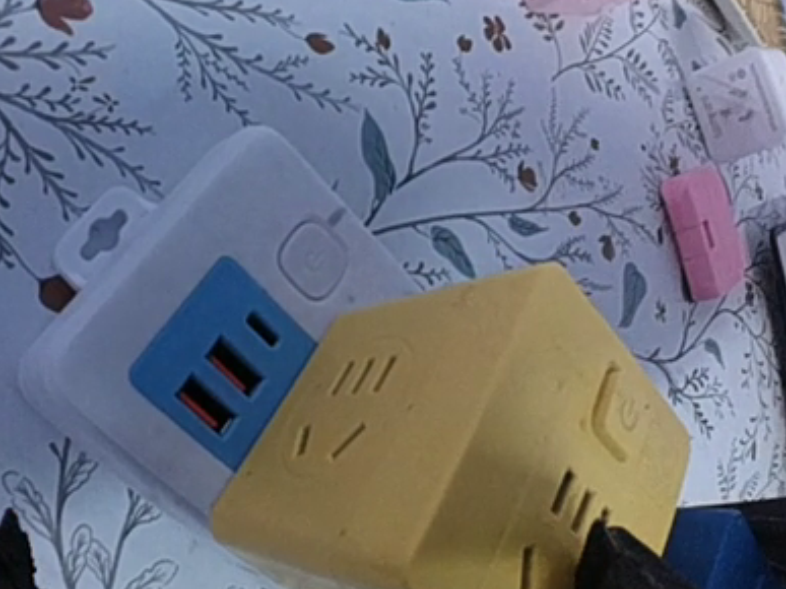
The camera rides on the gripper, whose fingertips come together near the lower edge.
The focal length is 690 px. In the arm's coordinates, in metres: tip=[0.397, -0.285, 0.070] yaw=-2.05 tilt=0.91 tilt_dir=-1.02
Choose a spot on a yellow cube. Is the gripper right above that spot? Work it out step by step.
Yellow cube: pixel (443, 455)
Going straight down, the gripper lands at: (307, 573)
Error right in the image ≈ 0.011 m
Error up in the image ≈ 0.018 m
Image right, in the arm's axes = (cos(yaw), sin(yaw)) = (cos(-2.05), sin(-2.05)) = (-0.461, -0.887)
Image up, in the arm's axes = (-sin(yaw), cos(yaw)) = (0.887, -0.461)
Move = error right × image right + error up × image up = 0.011 × (-0.461, -0.887) + 0.018 × (0.887, -0.461) = (0.011, -0.018) m
Goal = tip + move = (0.397, -0.285) + (0.011, -0.018) = (0.408, -0.303) m
Distance to move = √(0.011² + (-0.018)²) = 0.021 m
Lined up (within 0.02 m)? 0.021 ≥ 0.02, so no
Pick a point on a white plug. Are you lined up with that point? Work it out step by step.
White plug: pixel (155, 279)
Going straight down, the gripper lands at: (307, 573)
Error right in the image ≈ -0.014 m
Error up in the image ≈ 0.048 m
Image right, in the arm's axes = (cos(yaw), sin(yaw)) = (cos(-2.05), sin(-2.05)) = (-0.461, -0.887)
Image up, in the arm's axes = (-sin(yaw), cos(yaw)) = (0.887, -0.461)
Move = error right × image right + error up × image up = -0.014 × (-0.461, -0.887) + 0.048 × (0.887, -0.461) = (0.049, -0.010) m
Goal = tip + move = (0.397, -0.285) + (0.049, -0.010) = (0.446, -0.295) m
Distance to move = √(0.049² + (-0.010)²) = 0.050 m
Lined up (within 0.02 m)? 0.050 ≥ 0.02, so no
